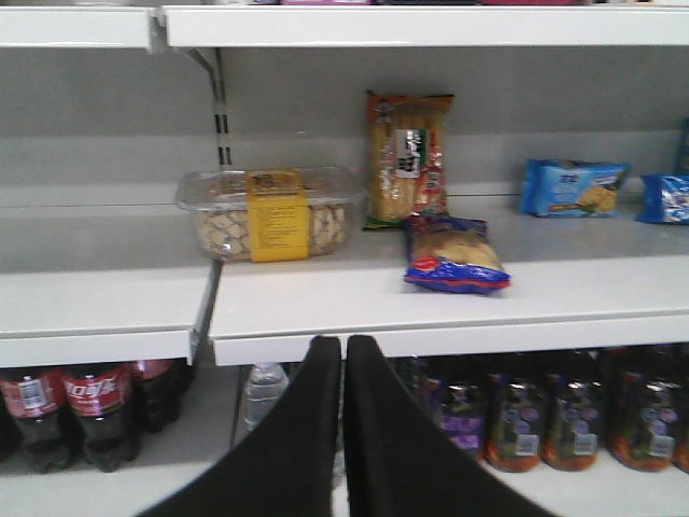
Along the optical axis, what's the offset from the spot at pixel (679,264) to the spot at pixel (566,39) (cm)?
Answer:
Approx. -20.5 cm
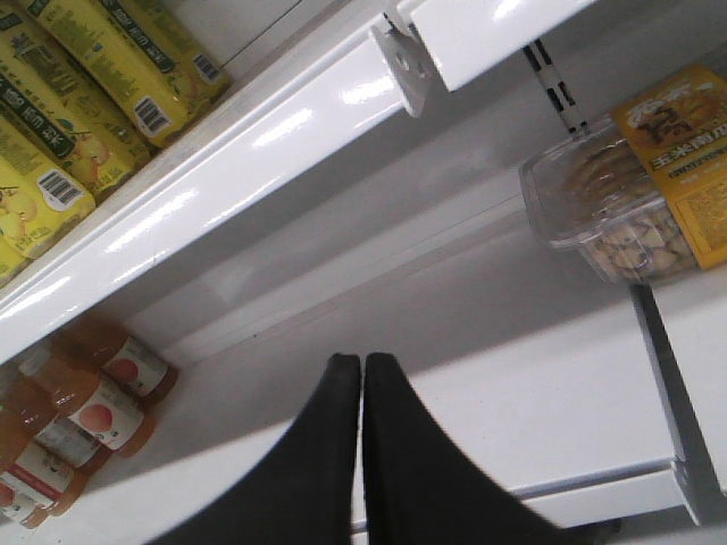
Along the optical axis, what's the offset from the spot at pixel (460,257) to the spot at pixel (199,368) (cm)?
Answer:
Approx. 26.2 cm
